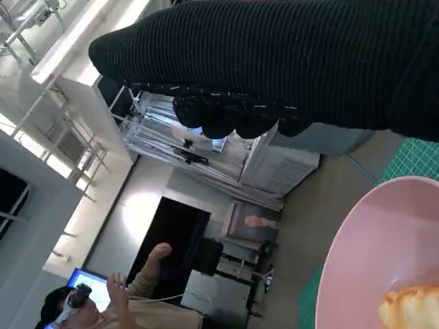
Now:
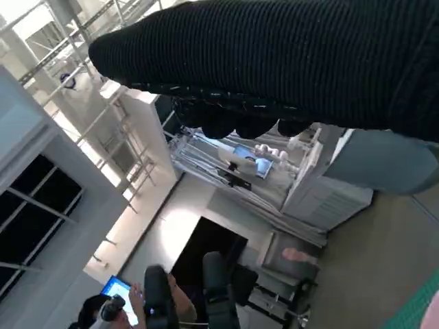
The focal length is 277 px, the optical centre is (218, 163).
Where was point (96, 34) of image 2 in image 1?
[14, 9]
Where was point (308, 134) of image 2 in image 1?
hidden
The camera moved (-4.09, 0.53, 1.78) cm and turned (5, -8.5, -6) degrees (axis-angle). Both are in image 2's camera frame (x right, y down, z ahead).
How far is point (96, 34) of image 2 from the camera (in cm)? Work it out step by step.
In image 1: (14, 9)
Lens distortion: small
Corrected for the turn = (14, 9) rotated by (-5, 8.5, 6) degrees = (92, 35)
Parallax in x = 92 - 96 = -4 px, too small to triangulate
Depth by eye ≈ 278.9 cm
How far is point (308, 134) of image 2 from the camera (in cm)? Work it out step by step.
In image 1: hidden, so can't triangulate
Depth by eye ≈ 400.2 cm
